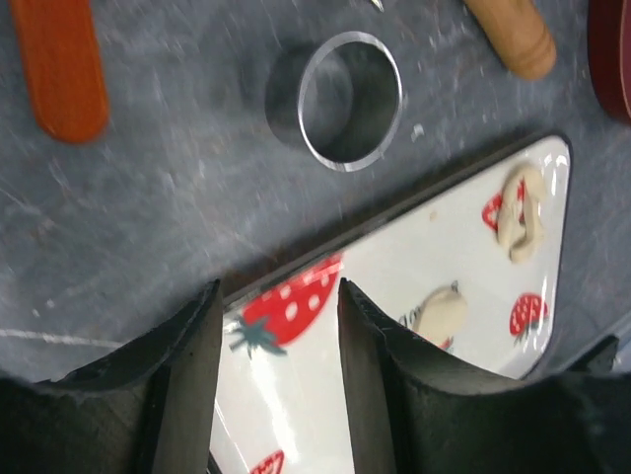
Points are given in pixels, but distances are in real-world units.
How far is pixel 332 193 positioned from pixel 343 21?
0.299 ft

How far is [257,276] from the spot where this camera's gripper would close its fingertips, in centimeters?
9.7

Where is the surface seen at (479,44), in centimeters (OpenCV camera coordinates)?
(10.5, -12.3, 28.1)

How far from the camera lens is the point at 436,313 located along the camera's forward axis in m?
0.35

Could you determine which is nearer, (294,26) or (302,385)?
(294,26)

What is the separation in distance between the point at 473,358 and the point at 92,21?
1.300ft

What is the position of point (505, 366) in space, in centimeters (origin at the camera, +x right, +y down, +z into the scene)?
(19.3, 13.3, 44.9)

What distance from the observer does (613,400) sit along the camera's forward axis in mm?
34

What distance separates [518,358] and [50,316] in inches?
17.34

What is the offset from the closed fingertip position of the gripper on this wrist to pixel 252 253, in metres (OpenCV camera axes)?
(-0.023, -0.010, 0.087)

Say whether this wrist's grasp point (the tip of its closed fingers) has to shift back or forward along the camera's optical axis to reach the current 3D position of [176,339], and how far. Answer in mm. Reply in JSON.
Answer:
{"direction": "back", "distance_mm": 57}

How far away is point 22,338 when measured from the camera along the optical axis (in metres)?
0.18

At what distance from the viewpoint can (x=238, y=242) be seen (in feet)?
0.75

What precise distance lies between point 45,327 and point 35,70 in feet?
0.37

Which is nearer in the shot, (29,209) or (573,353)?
(29,209)

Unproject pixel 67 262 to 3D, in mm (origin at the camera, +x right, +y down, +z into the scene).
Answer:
(-110, 11, 182)

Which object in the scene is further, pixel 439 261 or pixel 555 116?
pixel 555 116

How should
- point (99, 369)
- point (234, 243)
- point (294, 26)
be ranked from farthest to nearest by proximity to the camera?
1. point (234, 243)
2. point (294, 26)
3. point (99, 369)

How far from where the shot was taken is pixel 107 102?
171mm

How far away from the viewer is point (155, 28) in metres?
0.17

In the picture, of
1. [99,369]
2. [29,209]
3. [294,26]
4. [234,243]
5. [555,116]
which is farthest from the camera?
[555,116]

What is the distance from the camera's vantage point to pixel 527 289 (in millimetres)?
419

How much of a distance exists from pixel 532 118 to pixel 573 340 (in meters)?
0.33

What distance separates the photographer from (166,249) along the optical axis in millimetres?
206

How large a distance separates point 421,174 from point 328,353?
0.445 feet

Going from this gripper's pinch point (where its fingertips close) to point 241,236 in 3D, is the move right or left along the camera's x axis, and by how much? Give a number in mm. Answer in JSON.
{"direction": "left", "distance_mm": 28}

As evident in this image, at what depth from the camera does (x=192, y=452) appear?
0.09 meters
